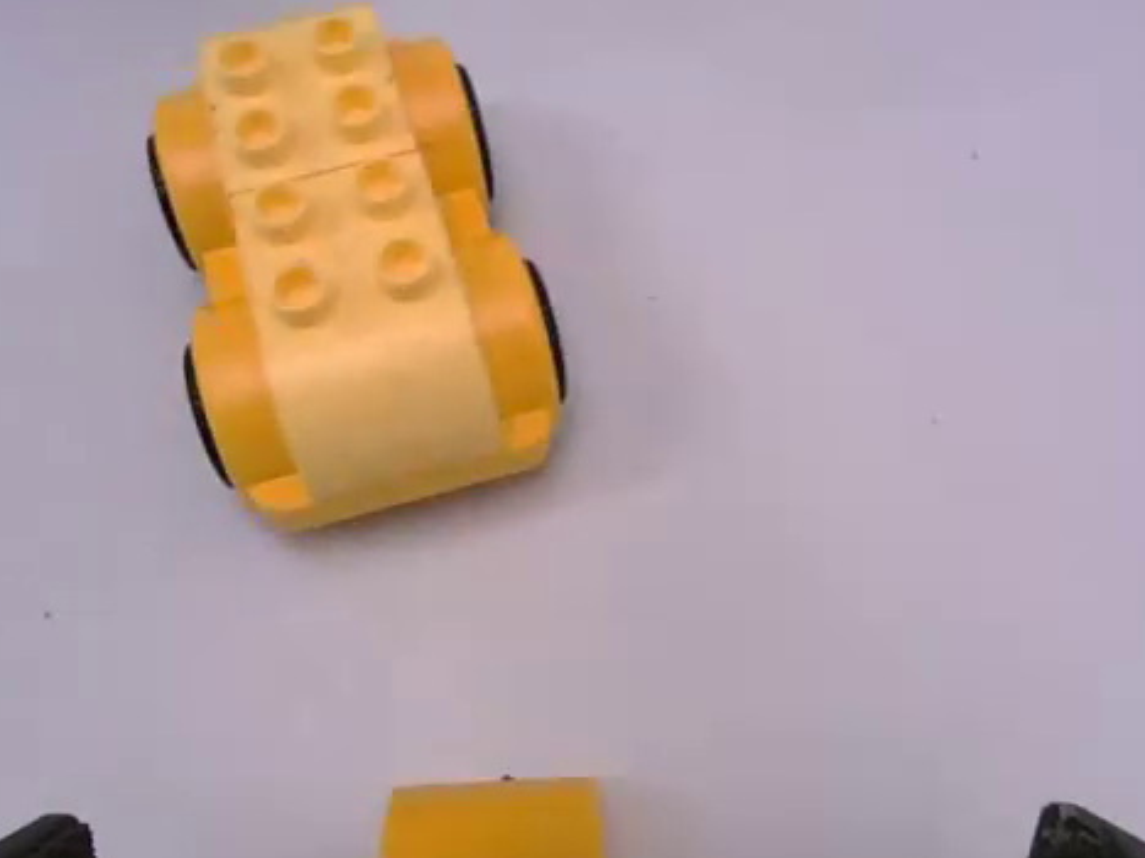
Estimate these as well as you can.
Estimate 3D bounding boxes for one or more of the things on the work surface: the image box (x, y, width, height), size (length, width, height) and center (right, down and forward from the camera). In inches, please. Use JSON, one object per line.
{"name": "yellow toy brick", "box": [150, 5, 414, 522], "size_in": [3.2, 2.2, 1.7], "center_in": [-1.5, -1.0, 6.7]}

